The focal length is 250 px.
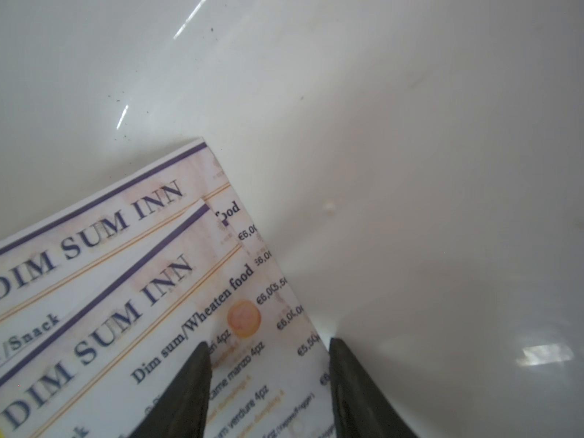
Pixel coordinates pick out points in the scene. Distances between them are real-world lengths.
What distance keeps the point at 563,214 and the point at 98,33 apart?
0.558 ft

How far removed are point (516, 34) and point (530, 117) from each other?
2.0 centimetres

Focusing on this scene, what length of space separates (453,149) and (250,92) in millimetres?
75

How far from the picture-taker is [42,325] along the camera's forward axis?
0.274 ft

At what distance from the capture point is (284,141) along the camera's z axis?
0.320ft

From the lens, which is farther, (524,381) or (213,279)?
(213,279)

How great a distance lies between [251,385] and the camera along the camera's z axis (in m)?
0.097

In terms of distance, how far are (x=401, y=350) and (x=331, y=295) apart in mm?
29

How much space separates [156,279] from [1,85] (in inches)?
3.89

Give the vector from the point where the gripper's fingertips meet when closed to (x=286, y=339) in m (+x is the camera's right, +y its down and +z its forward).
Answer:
(0.004, -0.003, 0.007)

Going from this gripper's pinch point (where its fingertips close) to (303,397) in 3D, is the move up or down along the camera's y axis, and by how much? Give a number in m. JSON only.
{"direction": "down", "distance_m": 0.018}

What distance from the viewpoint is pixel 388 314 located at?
0.294 ft

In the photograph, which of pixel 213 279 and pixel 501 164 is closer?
pixel 501 164

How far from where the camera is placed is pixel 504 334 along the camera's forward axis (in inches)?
3.00

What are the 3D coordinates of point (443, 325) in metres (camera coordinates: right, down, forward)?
(0.048, 0.032, 0.083)

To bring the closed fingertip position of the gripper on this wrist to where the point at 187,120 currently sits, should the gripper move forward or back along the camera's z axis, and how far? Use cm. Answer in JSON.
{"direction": "forward", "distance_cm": 2.1}

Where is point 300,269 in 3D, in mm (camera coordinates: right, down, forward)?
(3, 19, 103)

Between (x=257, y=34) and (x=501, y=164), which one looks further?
(x=257, y=34)

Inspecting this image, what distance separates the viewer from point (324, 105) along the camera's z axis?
0.089m

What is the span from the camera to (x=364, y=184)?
0.087 metres

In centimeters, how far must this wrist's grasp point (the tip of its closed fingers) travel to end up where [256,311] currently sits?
1.7

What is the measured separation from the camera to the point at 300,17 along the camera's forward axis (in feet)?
0.285

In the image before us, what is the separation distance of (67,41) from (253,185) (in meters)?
0.096

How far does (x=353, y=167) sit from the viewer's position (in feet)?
0.288

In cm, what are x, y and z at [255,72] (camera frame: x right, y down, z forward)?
(-1.5, -5.5, 9.7)
